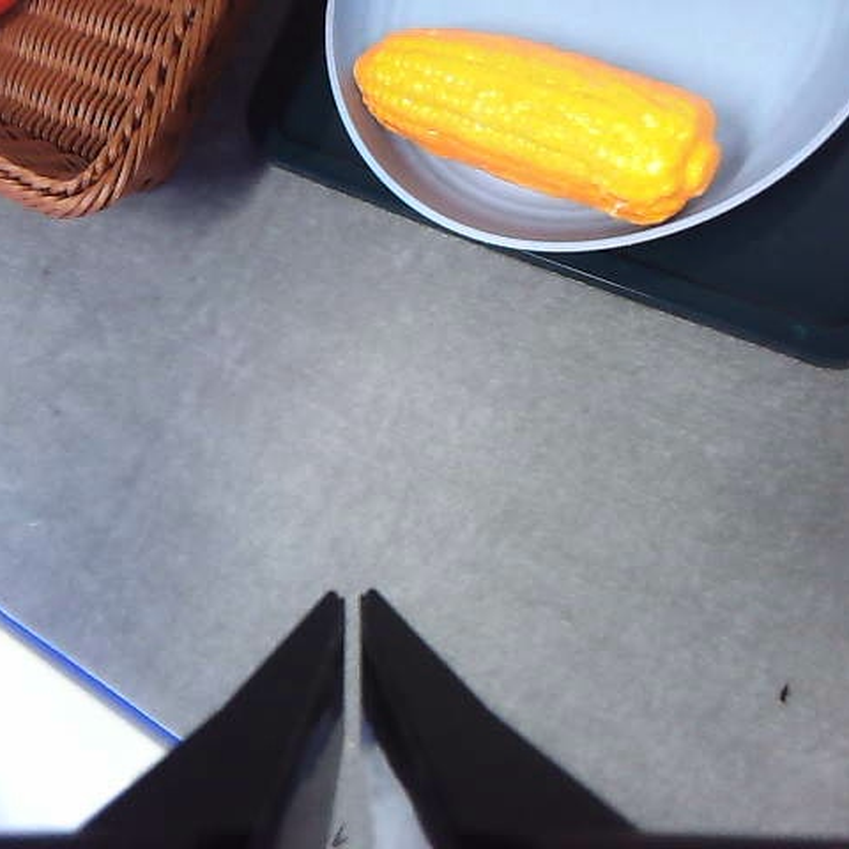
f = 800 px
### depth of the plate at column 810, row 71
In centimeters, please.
Roughly 26.9 cm

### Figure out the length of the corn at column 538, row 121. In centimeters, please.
Roughly 13.4 cm

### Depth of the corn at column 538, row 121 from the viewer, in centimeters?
Roughly 26.3 cm

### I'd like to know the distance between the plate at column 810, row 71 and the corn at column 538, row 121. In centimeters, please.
Roughly 9.5 cm

